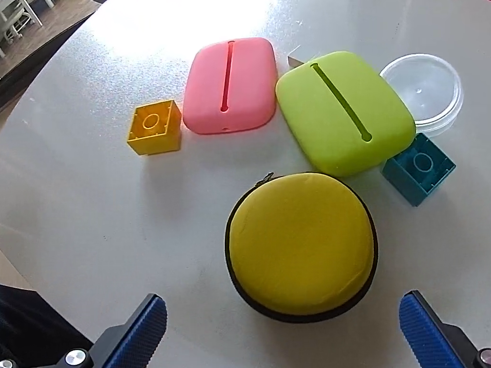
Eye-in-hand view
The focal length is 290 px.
Q: Edge to edge, how wide is the round yellow zip case in meters? Reply in plain English.
A: Measured across, the round yellow zip case comes to 0.075 metres.
